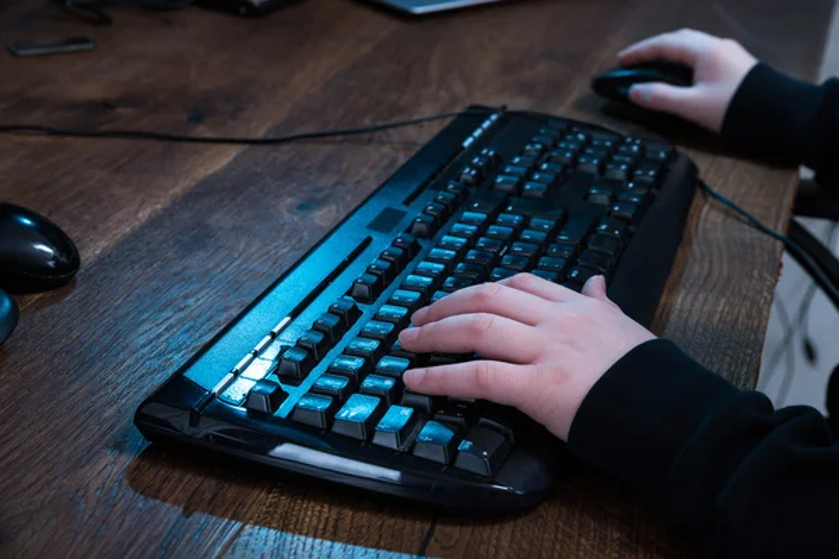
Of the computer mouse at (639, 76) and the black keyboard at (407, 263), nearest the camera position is the black keyboard.
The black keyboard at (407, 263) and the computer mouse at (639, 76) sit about 0.359m from each other.
